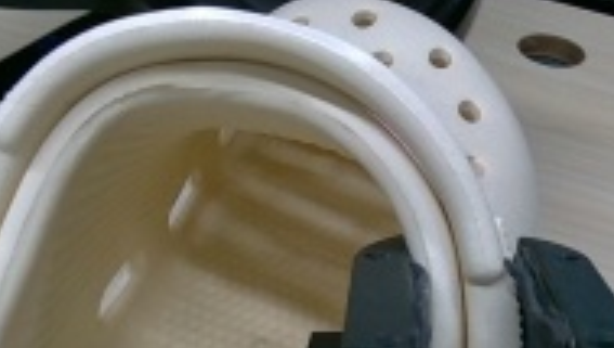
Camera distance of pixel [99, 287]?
16.4 centimetres
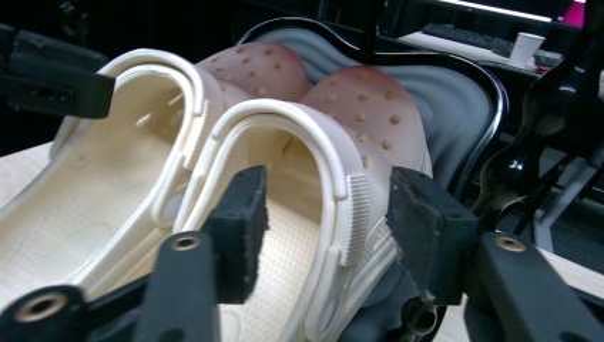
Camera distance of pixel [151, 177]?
20.1 centimetres
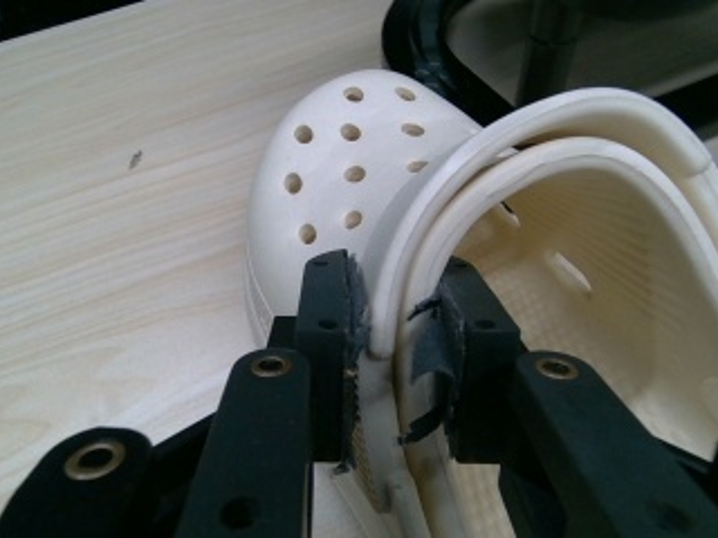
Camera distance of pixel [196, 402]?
18.2 centimetres
